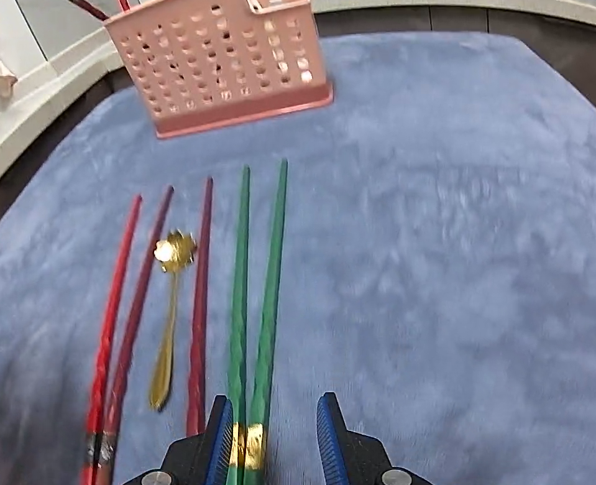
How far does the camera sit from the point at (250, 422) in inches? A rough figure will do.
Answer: About 6 in.
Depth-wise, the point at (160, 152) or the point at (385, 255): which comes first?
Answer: The point at (385, 255).
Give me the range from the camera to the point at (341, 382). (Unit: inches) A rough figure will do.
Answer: About 6 in.
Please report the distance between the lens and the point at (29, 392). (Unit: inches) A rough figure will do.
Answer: About 8 in.
